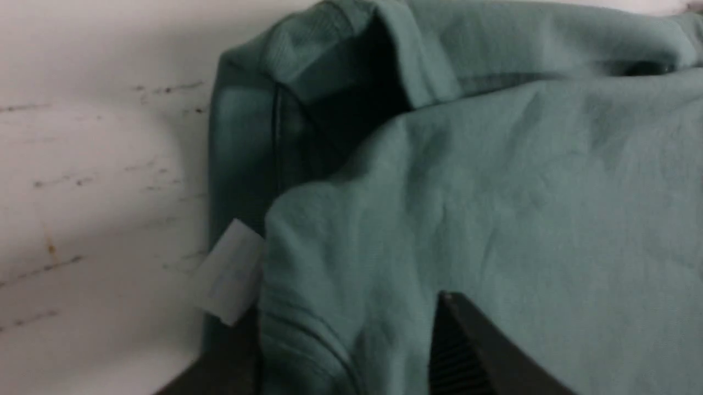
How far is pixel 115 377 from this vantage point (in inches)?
4.63

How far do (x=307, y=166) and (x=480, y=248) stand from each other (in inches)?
3.07

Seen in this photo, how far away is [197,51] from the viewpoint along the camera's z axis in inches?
5.43

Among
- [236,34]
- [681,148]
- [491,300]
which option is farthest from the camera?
[681,148]

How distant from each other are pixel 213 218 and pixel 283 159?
3.1 centimetres

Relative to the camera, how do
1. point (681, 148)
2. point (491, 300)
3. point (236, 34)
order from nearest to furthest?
point (236, 34) < point (491, 300) < point (681, 148)

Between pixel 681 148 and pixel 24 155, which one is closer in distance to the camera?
pixel 24 155

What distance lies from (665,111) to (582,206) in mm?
86

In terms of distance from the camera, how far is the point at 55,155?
11.7cm

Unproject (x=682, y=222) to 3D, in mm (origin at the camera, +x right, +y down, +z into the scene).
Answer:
(173, 10, 263)

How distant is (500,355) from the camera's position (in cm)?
8.6

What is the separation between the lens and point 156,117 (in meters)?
0.13

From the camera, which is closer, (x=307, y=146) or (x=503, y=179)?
(x=307, y=146)

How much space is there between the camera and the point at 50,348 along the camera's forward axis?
0.366ft

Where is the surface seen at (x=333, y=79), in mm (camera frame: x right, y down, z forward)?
(-7, -41, 164)

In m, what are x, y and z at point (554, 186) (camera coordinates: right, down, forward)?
(0.089, -0.008, 0.220)

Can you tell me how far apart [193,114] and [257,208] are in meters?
0.03

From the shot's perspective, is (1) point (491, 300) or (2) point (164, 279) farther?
(1) point (491, 300)

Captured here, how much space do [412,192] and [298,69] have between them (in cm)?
5.8

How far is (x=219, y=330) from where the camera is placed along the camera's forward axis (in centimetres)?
13.1

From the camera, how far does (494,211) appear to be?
199 millimetres

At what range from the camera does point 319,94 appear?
0.533 feet
